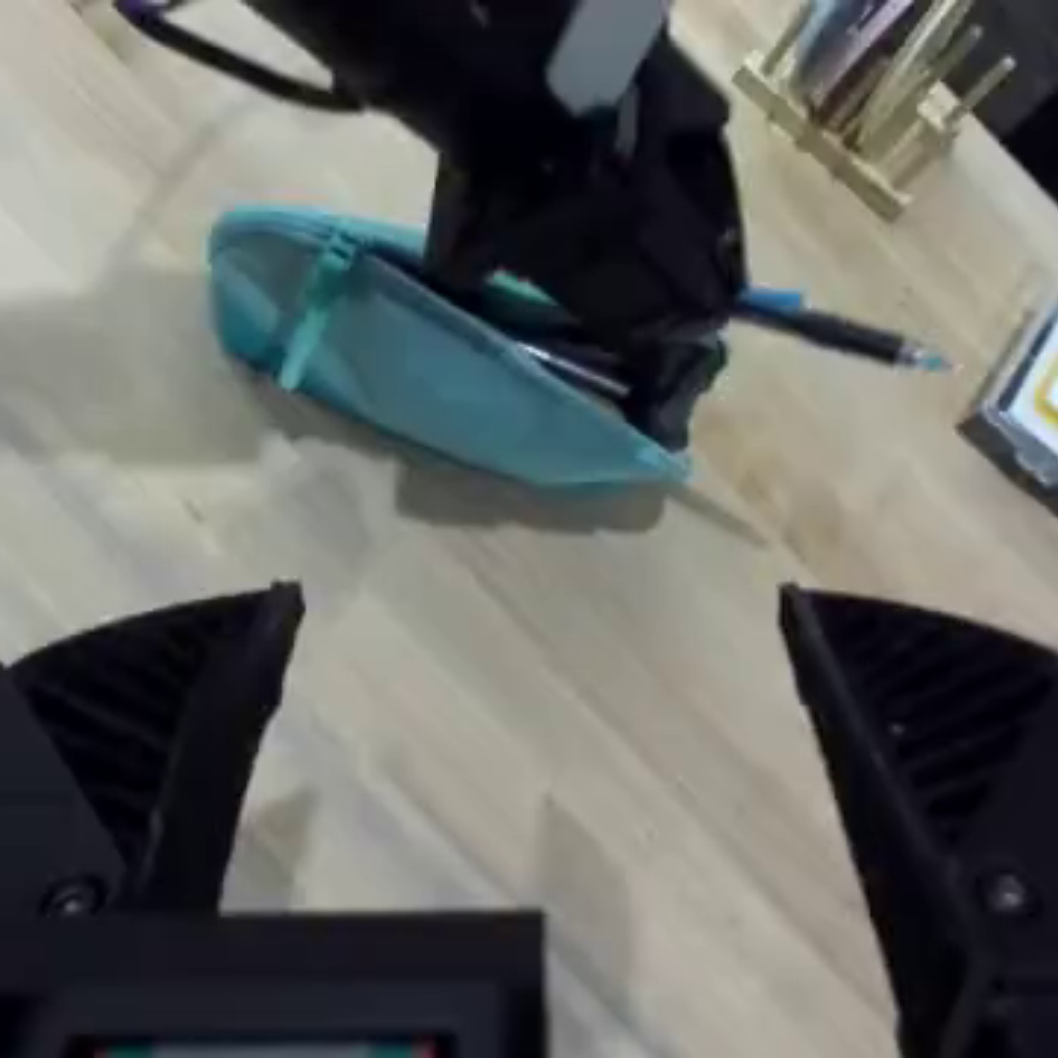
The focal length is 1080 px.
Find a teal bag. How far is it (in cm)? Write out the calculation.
Position in the image: (336, 324)
Opposite edges: (211, 250), (641, 432)
Apparent size = sqrt((641 - 211)^2 + (432 - 250)^2) = 467 px
Actual size: about 20.3 cm
Depth = focal length * actual size / apparent size = 1080 * 20.3 / 467 = 46.9 cm
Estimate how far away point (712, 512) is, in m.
0.55
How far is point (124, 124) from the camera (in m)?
0.52
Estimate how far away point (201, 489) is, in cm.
47.9
